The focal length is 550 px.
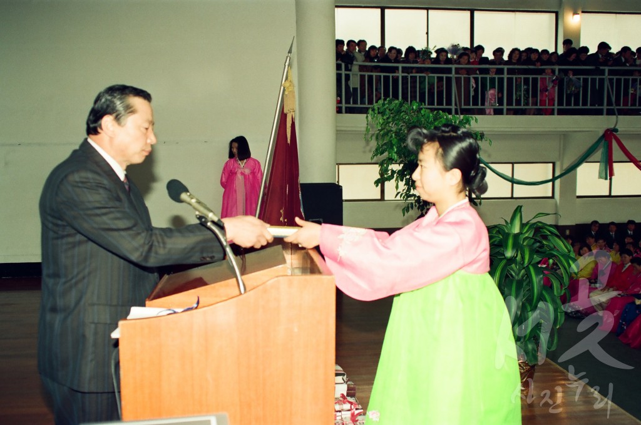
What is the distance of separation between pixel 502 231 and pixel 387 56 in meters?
5.14

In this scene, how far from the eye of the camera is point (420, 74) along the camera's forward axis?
24.4ft

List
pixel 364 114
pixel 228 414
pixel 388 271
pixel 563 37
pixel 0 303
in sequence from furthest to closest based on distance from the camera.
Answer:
pixel 563 37
pixel 364 114
pixel 0 303
pixel 388 271
pixel 228 414

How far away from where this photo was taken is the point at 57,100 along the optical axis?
5.52 meters

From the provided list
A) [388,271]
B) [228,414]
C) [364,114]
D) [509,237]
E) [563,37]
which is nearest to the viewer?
[228,414]

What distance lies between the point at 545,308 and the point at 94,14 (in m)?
4.91

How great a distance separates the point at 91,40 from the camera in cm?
545

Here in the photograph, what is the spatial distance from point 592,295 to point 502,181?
4.09 meters

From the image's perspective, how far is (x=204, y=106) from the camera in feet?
18.4

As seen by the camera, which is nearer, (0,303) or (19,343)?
(19,343)

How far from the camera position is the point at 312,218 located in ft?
14.7

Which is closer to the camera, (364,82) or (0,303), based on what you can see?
(0,303)

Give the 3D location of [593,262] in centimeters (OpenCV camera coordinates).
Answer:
(291, 53, 588)

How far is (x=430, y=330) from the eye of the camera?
1.43 meters

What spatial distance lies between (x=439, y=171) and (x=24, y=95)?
531 cm

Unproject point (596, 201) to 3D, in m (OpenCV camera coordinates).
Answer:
(4.61, -0.19, 9.20)

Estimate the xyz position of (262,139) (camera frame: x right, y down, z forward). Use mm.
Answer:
(-592, -749, 5633)

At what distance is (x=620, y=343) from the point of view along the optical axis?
4.32 meters

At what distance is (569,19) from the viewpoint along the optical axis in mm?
8898

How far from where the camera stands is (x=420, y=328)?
4.75ft

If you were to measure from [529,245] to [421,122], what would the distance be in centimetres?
155

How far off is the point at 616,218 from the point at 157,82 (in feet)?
25.2

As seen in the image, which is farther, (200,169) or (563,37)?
(563,37)
